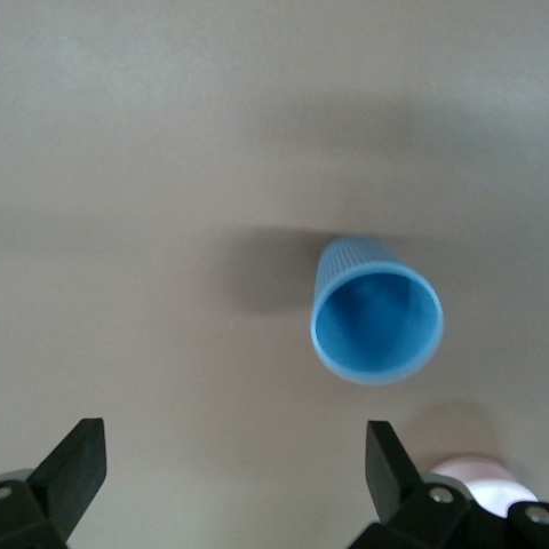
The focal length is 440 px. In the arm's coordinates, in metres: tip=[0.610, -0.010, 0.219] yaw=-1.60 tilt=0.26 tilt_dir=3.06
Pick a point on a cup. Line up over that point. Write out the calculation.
Cup: at (378, 313)
Where the gripper would land: (253, 261)
Error right in the picture: about 0.102 m
Error up in the picture: about -0.038 m
Picture right, in the arm's axes = (cos(yaw), sin(yaw)) = (cos(-1.60), sin(-1.60)) = (-0.029, -1.000)
Picture up, in the arm's axes = (-sin(yaw), cos(yaw)) = (1.000, -0.029)
Move = error right * picture right + error up * picture up = 0.102 * (-0.029, -1.000) + (-0.038) * (1.000, -0.029) = (-0.041, -0.101) m
New position = tip + move = (0.610, -0.010) + (-0.041, -0.101) = (0.569, -0.111) m
Length of the move = sqrt((-0.041)^2 + (-0.101)^2) = 0.109 m
Lined up to begin with (within 0.02 m)? 0.109 >= 0.02, so no
